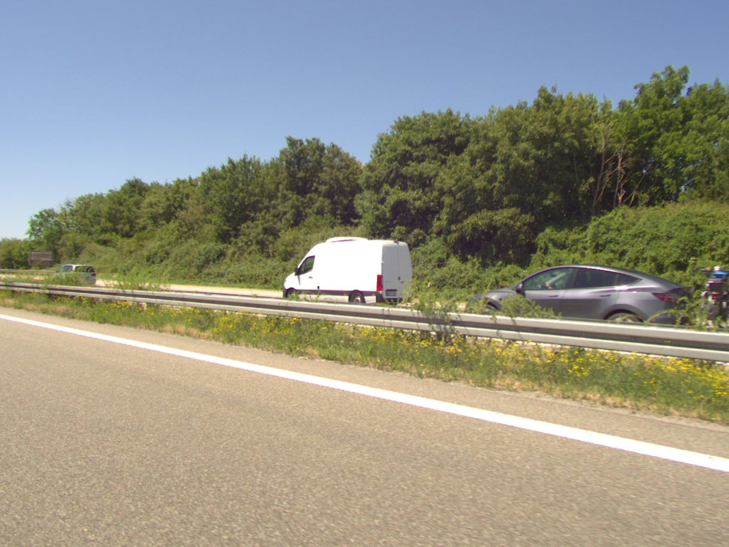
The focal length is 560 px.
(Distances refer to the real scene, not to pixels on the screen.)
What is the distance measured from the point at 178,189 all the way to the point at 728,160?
6165 centimetres

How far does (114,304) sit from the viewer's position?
56.4ft

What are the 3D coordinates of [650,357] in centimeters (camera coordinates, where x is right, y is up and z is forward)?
(346, -99, 676)

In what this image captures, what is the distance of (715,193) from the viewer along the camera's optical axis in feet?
105

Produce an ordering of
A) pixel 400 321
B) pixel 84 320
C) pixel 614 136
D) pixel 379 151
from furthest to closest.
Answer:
pixel 379 151
pixel 614 136
pixel 84 320
pixel 400 321

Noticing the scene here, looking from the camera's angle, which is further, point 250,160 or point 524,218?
point 250,160

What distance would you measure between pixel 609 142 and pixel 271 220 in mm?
29291

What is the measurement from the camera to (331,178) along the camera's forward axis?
5207 centimetres

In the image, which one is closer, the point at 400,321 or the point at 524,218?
the point at 400,321

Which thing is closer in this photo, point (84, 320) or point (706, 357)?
point (706, 357)

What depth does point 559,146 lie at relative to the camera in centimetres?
3170

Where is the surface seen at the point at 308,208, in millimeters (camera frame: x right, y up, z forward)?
(-5292, 5911, 52500)

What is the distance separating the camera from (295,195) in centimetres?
5318

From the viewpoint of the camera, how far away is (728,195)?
3134 cm

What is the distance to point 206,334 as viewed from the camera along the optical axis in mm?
11755

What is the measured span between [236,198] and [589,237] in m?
36.5

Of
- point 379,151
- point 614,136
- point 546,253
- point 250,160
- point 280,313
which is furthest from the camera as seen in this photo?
point 250,160

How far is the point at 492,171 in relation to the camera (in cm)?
3420

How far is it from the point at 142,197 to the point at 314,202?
38631mm

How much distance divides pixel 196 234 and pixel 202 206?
9.47 meters

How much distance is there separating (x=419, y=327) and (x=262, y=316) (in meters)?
4.46

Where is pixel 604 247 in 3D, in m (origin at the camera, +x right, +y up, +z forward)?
(13.01, 1.37, 30.08)

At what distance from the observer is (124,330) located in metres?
13.1
